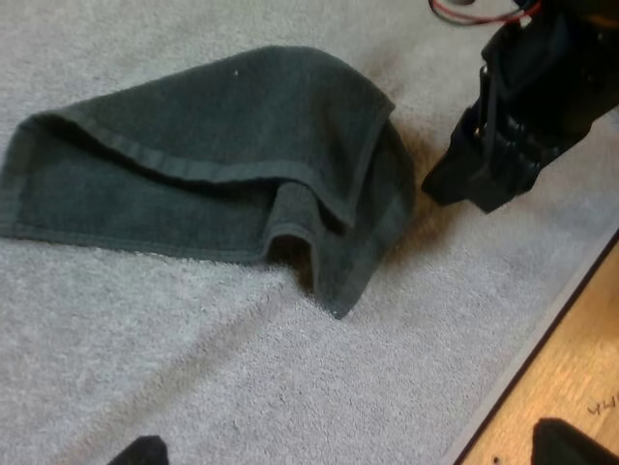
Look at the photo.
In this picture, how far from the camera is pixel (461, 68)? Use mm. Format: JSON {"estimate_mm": 473}
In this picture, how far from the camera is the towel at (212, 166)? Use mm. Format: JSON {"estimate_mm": 358}
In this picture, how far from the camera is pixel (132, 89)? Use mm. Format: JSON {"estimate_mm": 364}
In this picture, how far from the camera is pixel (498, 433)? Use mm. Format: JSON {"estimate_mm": 345}
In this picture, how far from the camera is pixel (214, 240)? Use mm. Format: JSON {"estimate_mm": 343}
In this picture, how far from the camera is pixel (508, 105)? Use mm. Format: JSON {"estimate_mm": 273}
